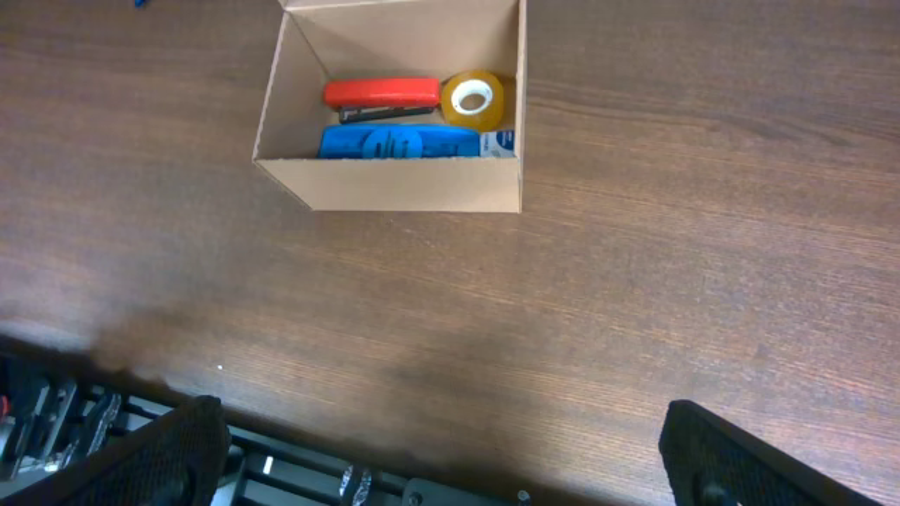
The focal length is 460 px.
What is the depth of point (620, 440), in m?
0.332
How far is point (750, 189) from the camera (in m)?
0.365
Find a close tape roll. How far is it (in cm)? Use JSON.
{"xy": [476, 83], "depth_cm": 41.1}
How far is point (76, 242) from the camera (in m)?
0.461
